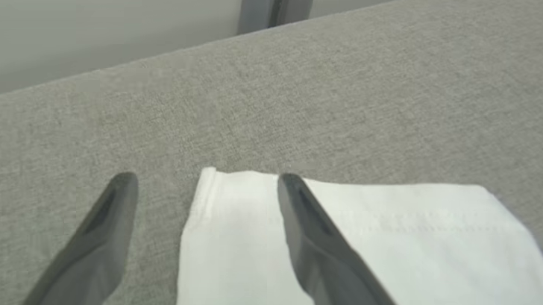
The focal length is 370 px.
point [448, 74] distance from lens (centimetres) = 20.2
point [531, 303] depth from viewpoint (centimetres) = 13.6
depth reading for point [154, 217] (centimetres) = 13.8
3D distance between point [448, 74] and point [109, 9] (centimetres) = 37.7
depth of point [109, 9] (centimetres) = 41.3
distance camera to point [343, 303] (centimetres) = 6.9
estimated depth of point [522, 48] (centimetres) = 22.2
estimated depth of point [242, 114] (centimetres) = 17.2
